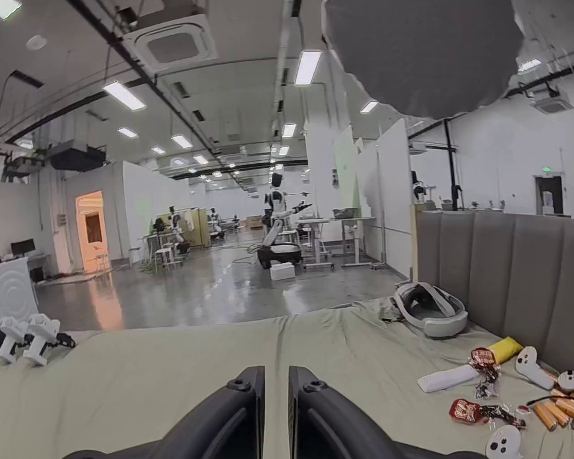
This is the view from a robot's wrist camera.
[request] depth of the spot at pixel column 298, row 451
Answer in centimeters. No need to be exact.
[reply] 7 centimeters.
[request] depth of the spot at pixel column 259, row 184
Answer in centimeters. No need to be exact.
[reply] 734 centimeters.
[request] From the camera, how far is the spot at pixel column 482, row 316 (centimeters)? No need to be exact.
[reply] 60 centimeters.
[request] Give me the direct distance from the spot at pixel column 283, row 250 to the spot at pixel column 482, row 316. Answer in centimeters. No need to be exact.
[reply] 354 centimeters.
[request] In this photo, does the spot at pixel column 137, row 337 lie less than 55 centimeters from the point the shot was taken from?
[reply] Nope.
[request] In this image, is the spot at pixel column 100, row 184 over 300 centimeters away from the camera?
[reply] Yep.
